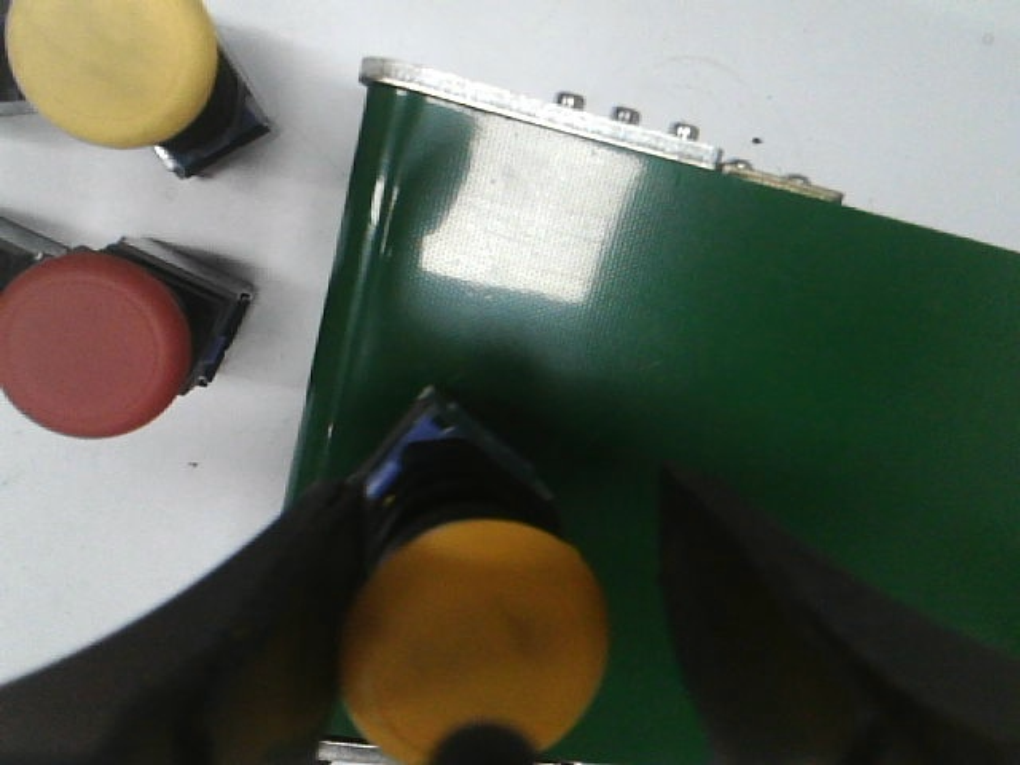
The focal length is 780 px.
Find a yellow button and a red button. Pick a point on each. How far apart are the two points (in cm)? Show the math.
Yellow button: at (118, 72), depth ≈ 15.4 cm
Red button: at (93, 330), depth ≈ 16.1 cm
Gap in the image plane ≈ 5.1 cm
Depth gap = 16.1 - 15.4 = 0.7 cm
Total distance = √(gap in the image plane² + depth gap²) = √(5.1² + 0.7²) = 5.1 cm
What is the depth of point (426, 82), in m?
0.166
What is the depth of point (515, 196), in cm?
17.4
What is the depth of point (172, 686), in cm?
6.6
